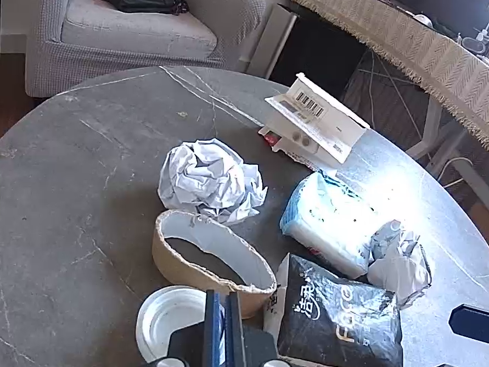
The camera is 13 cm above the table.
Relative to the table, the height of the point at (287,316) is 2 cm.
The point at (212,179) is 3 cm above the table.
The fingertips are 2 cm off the table.
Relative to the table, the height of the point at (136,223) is 0 cm.
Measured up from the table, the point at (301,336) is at 2 cm.
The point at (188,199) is 2 cm above the table.
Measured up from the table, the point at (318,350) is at 2 cm.
